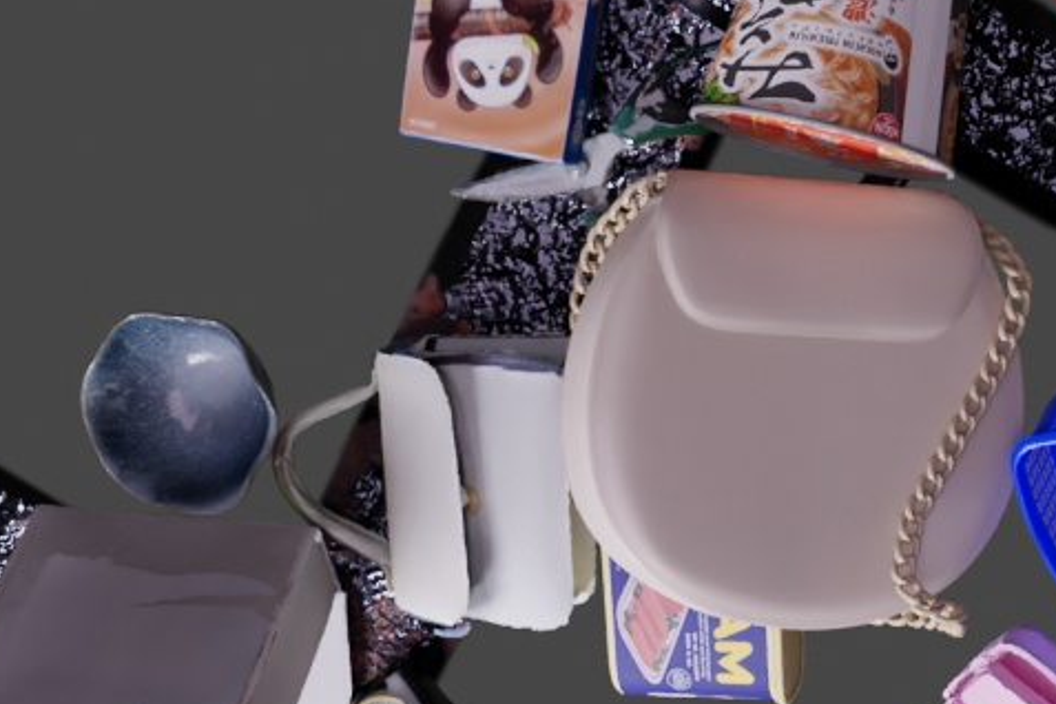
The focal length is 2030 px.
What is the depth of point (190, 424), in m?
1.055
